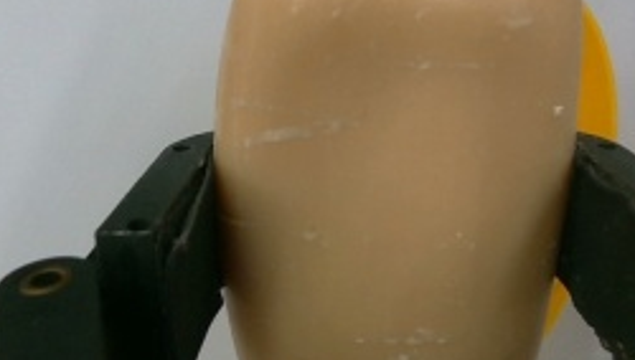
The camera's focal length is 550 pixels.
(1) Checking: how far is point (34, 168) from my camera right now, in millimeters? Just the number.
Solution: 228
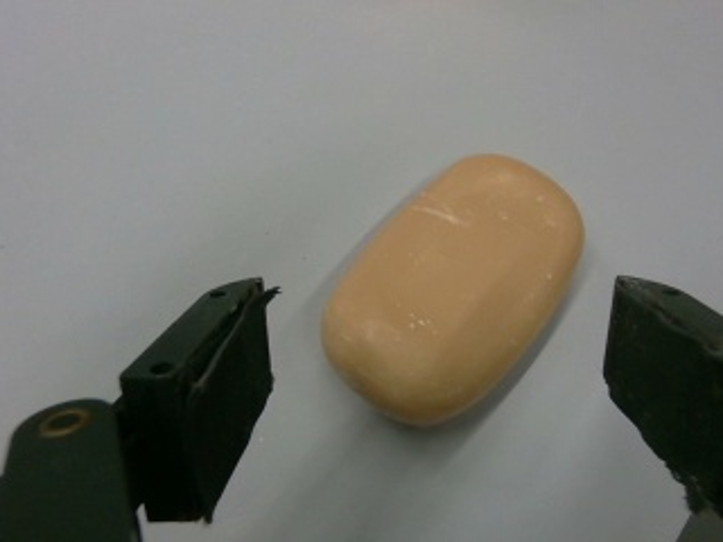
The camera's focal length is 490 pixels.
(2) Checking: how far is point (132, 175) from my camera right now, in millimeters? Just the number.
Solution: 201
